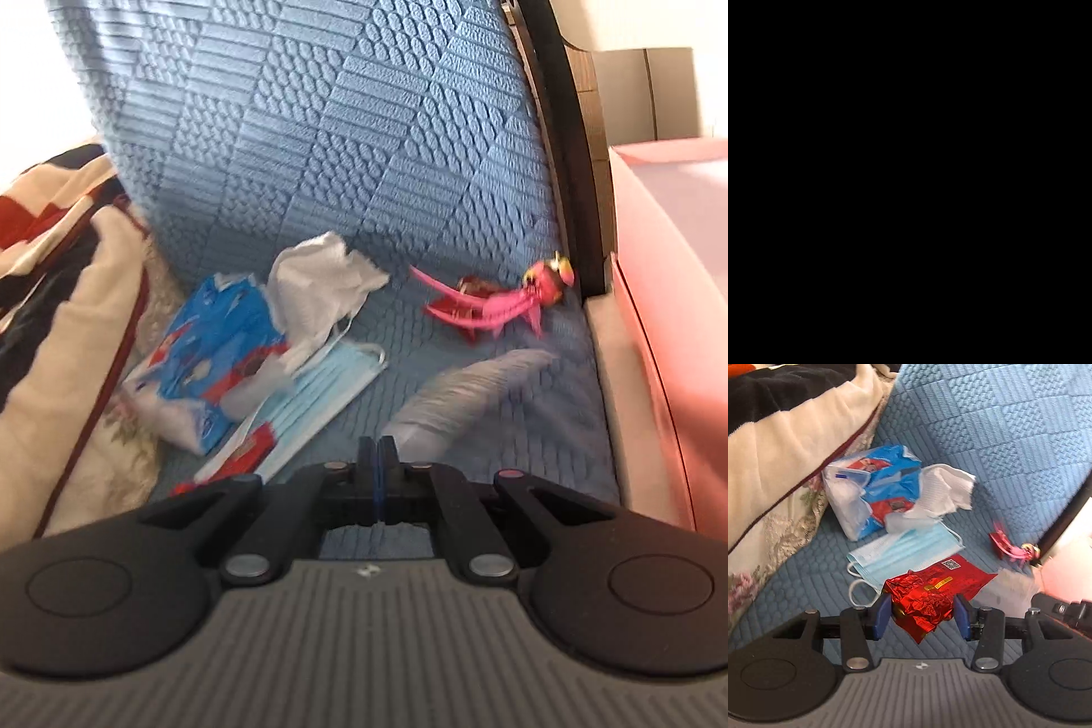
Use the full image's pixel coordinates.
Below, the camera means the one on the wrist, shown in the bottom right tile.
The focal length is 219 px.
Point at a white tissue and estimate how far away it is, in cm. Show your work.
Location: (944, 490)
Edge pixels: (937, 517), (944, 464)
Size in the image = sqrt((944 - 937)^2 + (517 - 464)^2) = 53 px
Physical size: about 8.7 cm
Distance = focal length * physical size / size in the image = 219 * 8.7 / 53 = 35.9 cm
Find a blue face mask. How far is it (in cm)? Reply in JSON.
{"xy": [903, 551], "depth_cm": 28.1}
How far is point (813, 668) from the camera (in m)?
0.053
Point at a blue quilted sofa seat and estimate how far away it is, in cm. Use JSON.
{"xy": [996, 460], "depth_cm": 31.6}
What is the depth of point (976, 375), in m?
0.235
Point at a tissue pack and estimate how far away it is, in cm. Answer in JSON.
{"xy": [871, 490], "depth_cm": 25.5}
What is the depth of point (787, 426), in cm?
12.9
